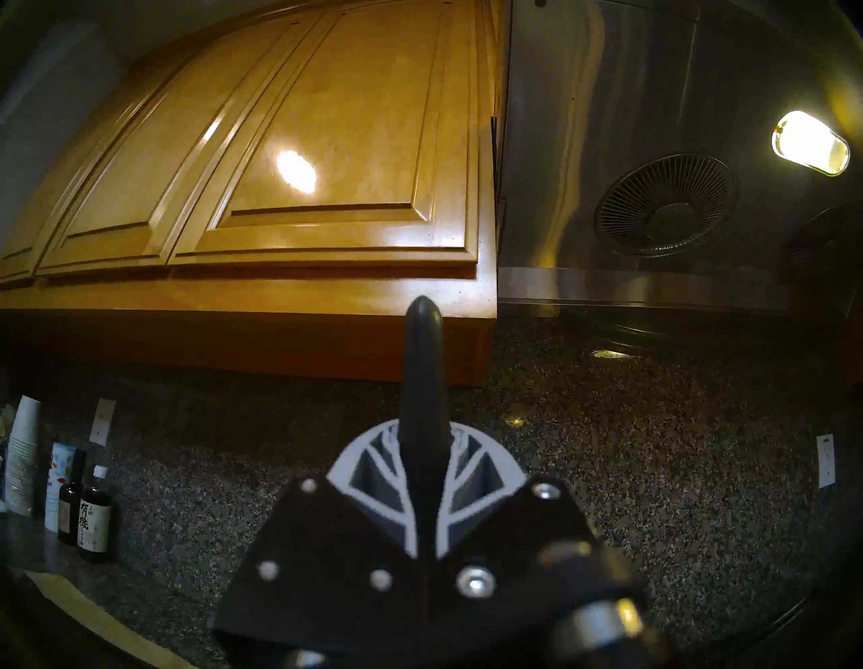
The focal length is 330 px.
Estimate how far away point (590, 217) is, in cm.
47.6
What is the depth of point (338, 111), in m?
0.49
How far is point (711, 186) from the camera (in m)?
0.38
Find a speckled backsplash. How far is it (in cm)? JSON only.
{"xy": [684, 454], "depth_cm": 50.6}
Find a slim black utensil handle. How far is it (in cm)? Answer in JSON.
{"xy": [423, 416], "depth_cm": 10.3}
